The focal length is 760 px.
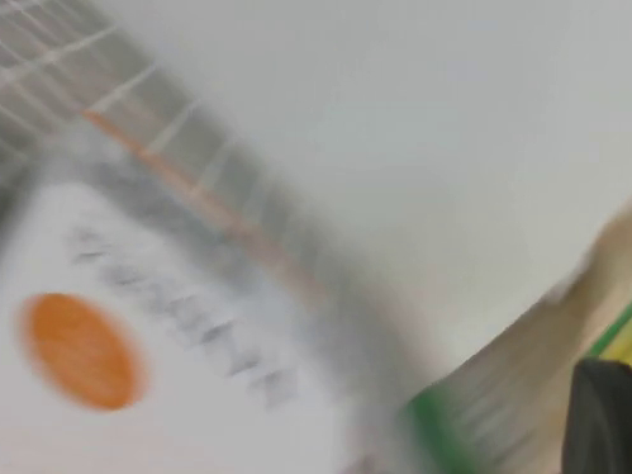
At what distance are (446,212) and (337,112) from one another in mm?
154

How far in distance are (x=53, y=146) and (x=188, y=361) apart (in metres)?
0.223

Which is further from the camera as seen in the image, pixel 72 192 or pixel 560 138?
pixel 560 138

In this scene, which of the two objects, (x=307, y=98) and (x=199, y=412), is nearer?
(x=199, y=412)

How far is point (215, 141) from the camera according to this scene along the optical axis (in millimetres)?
679

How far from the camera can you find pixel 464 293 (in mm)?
823

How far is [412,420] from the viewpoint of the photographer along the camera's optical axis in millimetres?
562

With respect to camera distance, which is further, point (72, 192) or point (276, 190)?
point (276, 190)

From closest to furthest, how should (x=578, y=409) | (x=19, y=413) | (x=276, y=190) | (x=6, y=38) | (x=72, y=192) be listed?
(x=578, y=409), (x=19, y=413), (x=72, y=192), (x=6, y=38), (x=276, y=190)

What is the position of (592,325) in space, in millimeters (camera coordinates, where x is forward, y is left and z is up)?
(590, -214, -68)

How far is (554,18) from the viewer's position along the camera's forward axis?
710 mm

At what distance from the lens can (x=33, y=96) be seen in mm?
494

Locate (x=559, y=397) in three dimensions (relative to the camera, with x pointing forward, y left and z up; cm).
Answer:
(59.9, -19.1, -12.6)

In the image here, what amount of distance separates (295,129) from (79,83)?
249mm

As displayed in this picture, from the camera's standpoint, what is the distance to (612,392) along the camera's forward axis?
0.320ft

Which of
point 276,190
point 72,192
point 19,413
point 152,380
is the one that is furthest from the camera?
point 276,190

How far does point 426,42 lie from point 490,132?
0.362ft

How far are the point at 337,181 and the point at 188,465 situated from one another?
1.788 feet

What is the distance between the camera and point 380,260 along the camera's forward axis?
0.781 metres

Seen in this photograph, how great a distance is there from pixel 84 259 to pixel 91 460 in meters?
0.093

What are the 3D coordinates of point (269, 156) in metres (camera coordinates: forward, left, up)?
(0.767, 0.047, 0.080)

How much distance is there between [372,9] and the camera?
71.1 centimetres

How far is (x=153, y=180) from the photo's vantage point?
0.390 m
